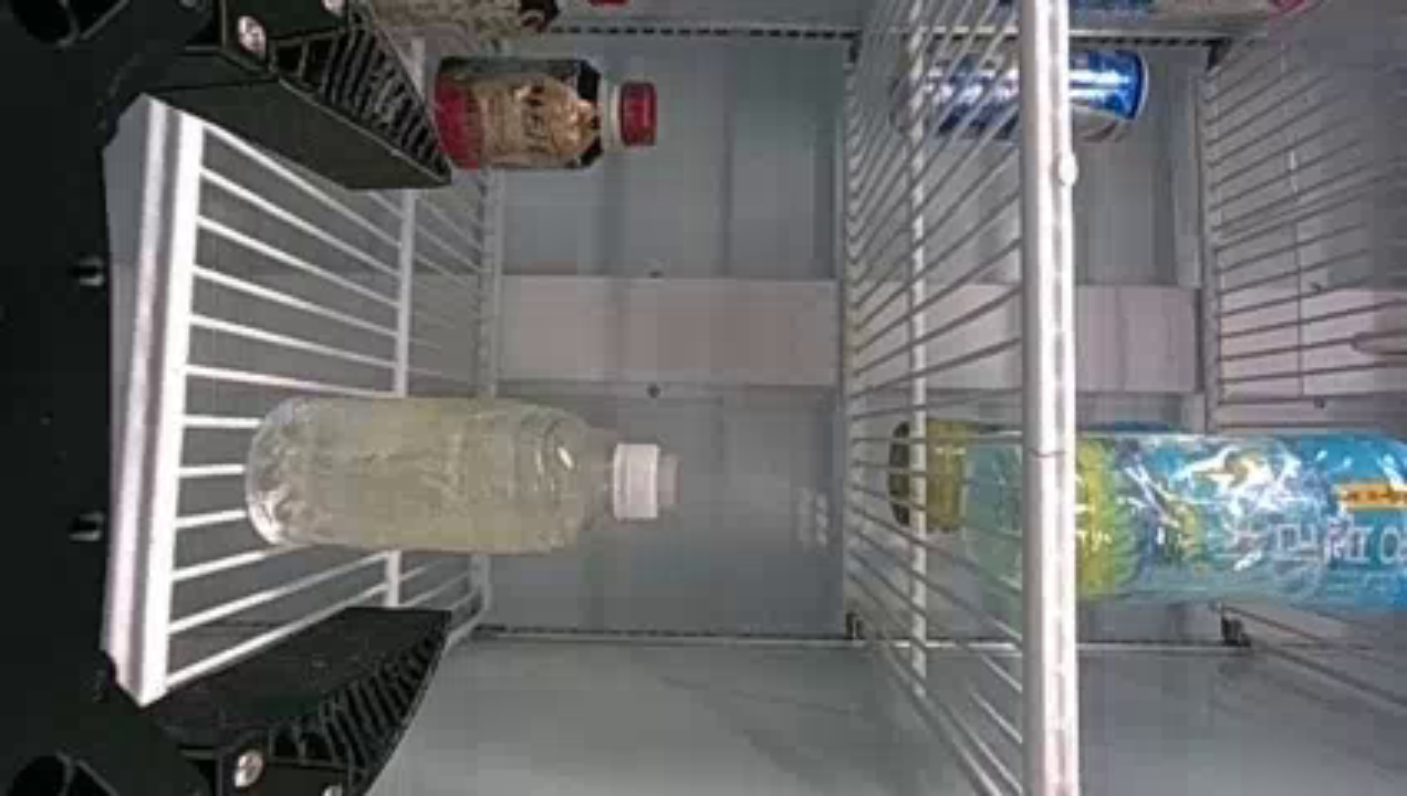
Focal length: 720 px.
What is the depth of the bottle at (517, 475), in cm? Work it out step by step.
Actual size: about 16.1 cm
Opposite edges: (247, 475), (675, 475)
Apparent size = 675 - 247 = 428 px
Distance = focal length * actual size / apparent size = 720 * 16.1 / 428 = 27.1 cm
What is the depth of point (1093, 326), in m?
0.557
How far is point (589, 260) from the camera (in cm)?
58.4
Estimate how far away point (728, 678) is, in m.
0.444
